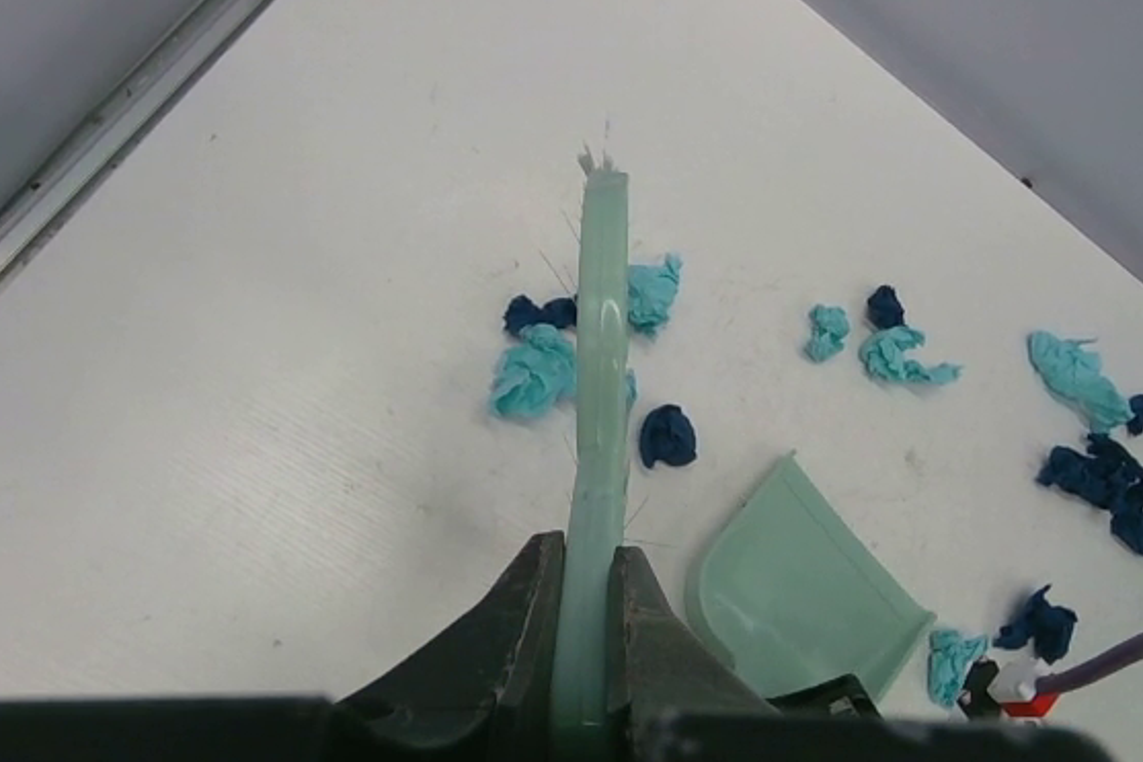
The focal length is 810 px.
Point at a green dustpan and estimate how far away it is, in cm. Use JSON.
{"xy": [789, 596], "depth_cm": 49.0}
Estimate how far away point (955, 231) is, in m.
0.59
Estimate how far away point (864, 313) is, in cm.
54.6
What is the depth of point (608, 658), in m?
0.09
